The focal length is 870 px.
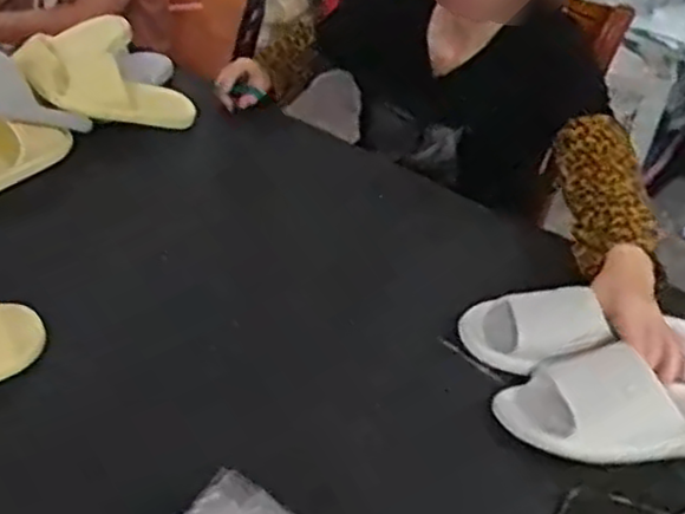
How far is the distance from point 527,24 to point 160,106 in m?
0.562

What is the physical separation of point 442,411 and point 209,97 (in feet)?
2.293

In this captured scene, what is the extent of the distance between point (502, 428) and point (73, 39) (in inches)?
34.50

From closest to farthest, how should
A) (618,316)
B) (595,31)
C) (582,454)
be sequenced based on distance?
(582,454) < (618,316) < (595,31)

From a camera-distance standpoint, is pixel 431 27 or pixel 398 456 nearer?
pixel 398 456

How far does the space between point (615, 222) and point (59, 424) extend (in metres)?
0.663

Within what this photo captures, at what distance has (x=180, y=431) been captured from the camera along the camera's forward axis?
0.851m

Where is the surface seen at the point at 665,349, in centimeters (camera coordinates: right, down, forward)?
(30.5, 8.7, 87.8)

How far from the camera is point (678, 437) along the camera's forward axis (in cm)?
80.8

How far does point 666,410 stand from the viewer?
810 millimetres

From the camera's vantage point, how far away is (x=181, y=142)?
1309mm

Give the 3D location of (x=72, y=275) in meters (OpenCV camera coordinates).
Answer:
(-0.277, 0.020, 0.868)

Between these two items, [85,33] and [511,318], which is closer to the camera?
[511,318]

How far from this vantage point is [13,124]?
1075mm

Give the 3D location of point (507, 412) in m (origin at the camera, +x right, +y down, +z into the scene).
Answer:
(0.151, 0.144, 0.839)

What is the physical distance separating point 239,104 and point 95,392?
2.171 ft

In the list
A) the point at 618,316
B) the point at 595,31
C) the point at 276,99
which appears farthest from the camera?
the point at 595,31

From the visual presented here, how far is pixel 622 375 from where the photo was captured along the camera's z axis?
2.772ft

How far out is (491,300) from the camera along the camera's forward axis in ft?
3.233

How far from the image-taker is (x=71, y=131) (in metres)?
1.174

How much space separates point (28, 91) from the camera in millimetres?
1114

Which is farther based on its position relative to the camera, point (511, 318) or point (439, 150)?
point (439, 150)

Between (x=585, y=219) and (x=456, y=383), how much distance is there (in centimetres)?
33.6
